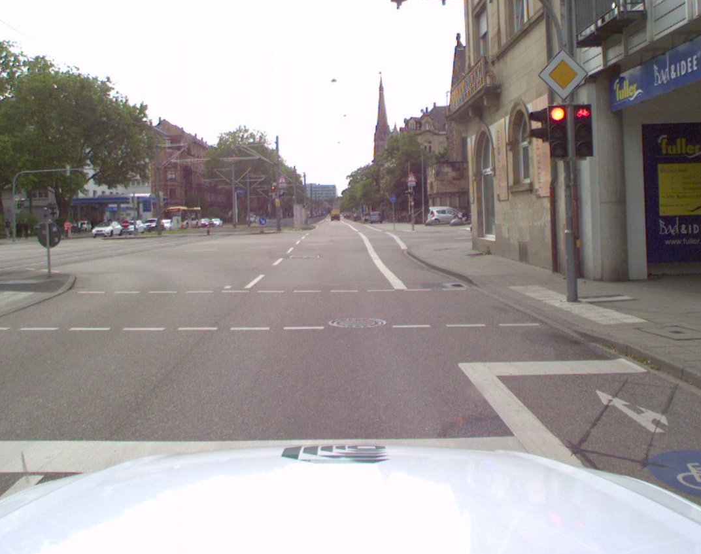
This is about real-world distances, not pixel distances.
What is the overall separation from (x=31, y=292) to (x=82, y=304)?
2251 mm

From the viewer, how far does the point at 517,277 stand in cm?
1326

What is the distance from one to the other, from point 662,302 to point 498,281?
3.79 metres

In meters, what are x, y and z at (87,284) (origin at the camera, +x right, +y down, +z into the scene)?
(-5.72, 0.14, 13.55)

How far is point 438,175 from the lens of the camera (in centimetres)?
7149

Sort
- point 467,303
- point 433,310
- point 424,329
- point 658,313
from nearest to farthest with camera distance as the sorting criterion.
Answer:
point 424,329
point 658,313
point 433,310
point 467,303

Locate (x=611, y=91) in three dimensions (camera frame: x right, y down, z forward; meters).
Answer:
(4.88, -3.47, 11.87)

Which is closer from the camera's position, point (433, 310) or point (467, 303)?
point (433, 310)

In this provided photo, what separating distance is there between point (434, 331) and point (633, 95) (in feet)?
20.5

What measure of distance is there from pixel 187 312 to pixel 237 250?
16743 millimetres

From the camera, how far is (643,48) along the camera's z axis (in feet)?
35.4

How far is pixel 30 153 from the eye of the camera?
65.2m

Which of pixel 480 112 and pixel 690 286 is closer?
pixel 690 286

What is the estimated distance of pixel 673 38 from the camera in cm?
986

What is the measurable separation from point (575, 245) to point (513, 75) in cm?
543

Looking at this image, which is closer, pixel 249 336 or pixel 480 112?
pixel 249 336

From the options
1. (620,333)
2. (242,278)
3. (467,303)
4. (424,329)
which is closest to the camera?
(620,333)

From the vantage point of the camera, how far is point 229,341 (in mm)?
7459

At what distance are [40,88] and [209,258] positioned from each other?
5399 cm

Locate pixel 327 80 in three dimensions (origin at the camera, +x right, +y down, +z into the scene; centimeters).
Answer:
(-143, -1140, 3605)

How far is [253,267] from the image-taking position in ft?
58.7

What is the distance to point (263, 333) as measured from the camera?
7.86 m

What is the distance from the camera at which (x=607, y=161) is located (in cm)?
1214
